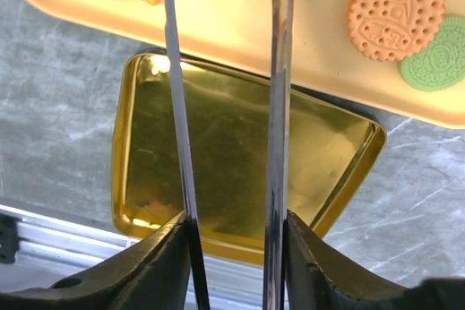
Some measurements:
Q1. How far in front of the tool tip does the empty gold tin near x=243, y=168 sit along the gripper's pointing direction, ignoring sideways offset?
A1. 9.7cm

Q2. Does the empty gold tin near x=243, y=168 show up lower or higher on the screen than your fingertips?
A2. higher

